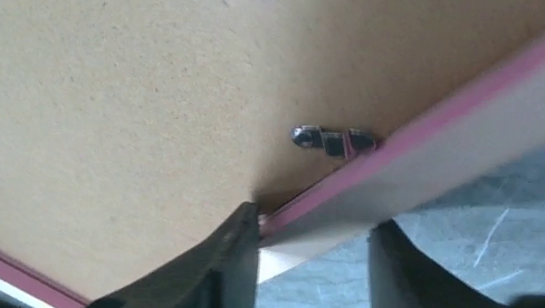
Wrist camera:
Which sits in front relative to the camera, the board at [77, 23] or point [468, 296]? Point [468, 296]
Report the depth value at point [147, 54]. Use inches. 5.1 in
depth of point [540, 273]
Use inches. 5.8 in
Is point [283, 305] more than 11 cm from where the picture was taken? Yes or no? Yes
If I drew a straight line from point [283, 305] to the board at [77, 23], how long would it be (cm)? 14.6 cm
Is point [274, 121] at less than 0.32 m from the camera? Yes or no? Yes
